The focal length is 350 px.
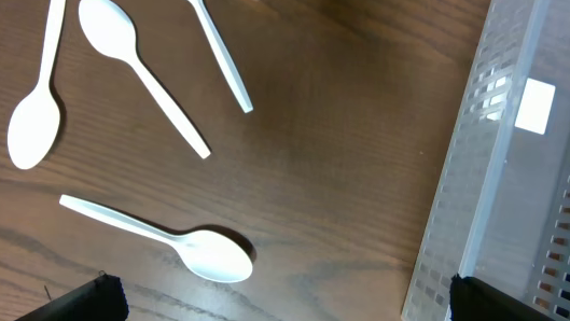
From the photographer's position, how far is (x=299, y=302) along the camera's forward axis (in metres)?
0.290

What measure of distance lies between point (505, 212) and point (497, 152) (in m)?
0.110

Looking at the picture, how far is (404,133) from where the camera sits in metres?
0.301

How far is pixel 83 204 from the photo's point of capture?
0.920 feet

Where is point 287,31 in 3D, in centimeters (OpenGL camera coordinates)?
(0.2, 10.9, -29.9)

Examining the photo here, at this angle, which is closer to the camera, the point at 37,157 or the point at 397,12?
the point at 37,157

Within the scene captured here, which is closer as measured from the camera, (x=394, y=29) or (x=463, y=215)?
(x=463, y=215)

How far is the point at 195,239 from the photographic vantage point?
283 millimetres

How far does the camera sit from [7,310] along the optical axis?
0.275m

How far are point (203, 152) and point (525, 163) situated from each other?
0.280 m

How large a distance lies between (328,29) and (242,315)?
0.251m

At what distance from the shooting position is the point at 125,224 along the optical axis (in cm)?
28.1

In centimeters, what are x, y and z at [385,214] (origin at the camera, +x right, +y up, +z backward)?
(8.5, -4.6, -29.7)

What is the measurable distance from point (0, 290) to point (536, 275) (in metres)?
0.450

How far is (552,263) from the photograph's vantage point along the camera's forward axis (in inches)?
11.61

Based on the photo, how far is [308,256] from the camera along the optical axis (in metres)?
0.292

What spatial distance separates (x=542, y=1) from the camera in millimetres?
230

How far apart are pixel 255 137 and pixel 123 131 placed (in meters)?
0.108

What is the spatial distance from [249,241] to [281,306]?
6.1 centimetres

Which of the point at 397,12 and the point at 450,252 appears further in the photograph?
the point at 397,12

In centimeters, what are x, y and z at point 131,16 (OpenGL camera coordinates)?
(-12.7, 11.9, -29.1)
